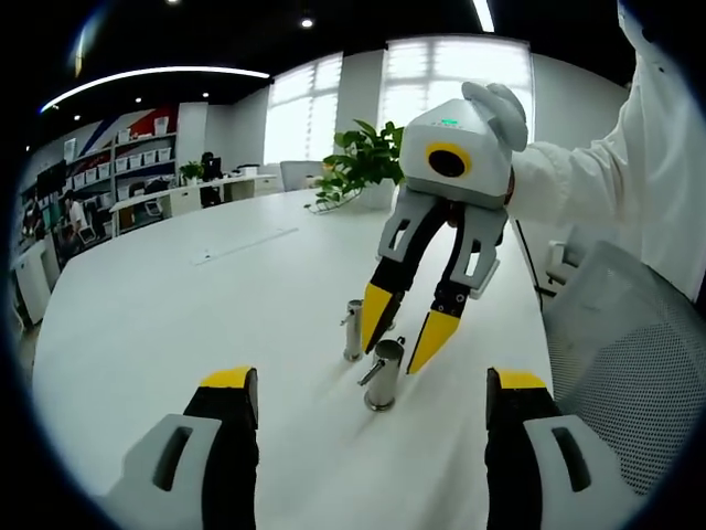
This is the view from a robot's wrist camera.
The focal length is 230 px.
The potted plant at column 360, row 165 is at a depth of eighty-one centimetres.
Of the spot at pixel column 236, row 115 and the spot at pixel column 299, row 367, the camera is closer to the spot at pixel column 299, row 367.
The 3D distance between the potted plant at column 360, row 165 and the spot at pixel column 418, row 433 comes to eighty-four centimetres.
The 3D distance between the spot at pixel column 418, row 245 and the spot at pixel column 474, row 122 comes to ten centimetres.
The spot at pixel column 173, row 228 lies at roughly fifty-seven centimetres from the camera.
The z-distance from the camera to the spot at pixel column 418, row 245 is seventeen centimetres.
